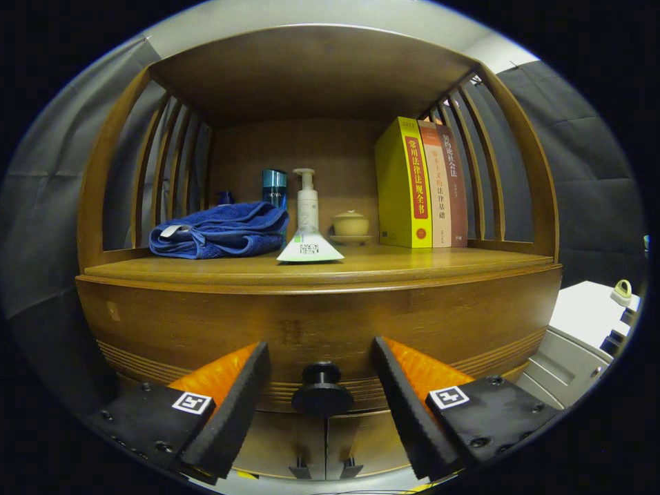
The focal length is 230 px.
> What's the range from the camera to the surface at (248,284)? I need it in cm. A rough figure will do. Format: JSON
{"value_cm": 14}
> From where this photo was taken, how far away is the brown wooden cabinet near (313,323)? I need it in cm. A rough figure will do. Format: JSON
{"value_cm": 14}
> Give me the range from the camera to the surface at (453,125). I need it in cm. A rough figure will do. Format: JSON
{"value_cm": 35}
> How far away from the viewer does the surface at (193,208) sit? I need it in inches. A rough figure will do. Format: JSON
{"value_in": 16}
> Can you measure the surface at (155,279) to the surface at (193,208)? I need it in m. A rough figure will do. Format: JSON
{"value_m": 0.35}
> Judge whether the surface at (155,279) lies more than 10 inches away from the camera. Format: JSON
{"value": false}
